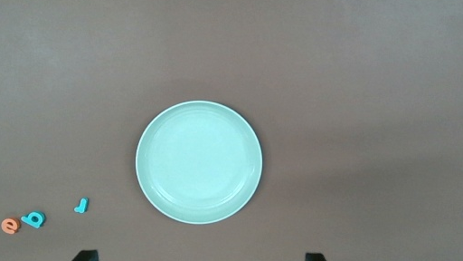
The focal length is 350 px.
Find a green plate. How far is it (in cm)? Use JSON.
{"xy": [199, 162], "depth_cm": 57.1}
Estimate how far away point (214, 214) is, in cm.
57.1
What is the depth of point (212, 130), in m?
0.563
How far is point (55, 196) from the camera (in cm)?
57.2
